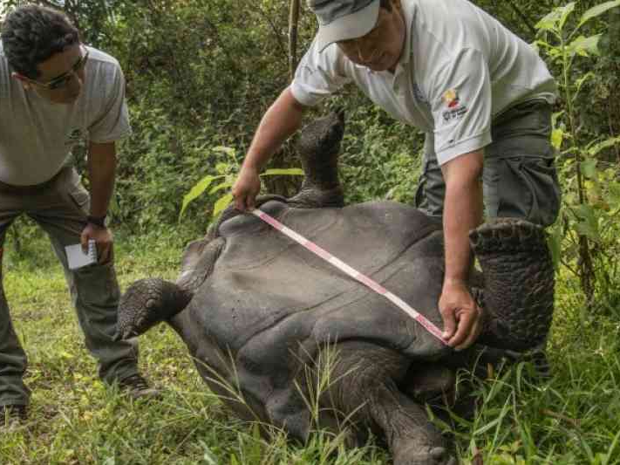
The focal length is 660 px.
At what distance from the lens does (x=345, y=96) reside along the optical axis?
7304 millimetres

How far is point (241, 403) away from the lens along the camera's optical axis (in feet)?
7.04

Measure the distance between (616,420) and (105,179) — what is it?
88.5 inches

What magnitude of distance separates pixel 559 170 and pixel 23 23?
9.77 feet

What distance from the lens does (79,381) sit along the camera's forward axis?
329cm

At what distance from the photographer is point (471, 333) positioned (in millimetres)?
1863

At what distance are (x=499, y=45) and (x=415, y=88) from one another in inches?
12.8

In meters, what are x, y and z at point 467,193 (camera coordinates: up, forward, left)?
(0.11, 1.89, -0.44)

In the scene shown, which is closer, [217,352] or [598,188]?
[217,352]

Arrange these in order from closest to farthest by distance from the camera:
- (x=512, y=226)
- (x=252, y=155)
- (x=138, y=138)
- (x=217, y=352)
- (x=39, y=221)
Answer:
(x=512, y=226) < (x=217, y=352) < (x=252, y=155) < (x=39, y=221) < (x=138, y=138)

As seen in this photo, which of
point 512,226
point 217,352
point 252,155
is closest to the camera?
point 512,226

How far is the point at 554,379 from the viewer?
2159 millimetres

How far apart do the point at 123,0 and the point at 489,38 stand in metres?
6.80

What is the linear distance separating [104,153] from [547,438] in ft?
7.05

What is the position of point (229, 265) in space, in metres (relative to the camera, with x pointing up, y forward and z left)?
(-0.12, 2.33, 0.28)

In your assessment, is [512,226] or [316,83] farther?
[316,83]

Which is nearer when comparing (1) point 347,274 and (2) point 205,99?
(1) point 347,274

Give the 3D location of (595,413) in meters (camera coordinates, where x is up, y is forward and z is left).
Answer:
(-0.56, 2.10, -0.88)

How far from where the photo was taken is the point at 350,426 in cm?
194

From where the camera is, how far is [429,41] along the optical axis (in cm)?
203

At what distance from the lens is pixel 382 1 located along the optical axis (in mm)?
2002

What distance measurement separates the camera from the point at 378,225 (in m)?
2.33

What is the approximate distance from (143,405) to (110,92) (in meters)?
1.34
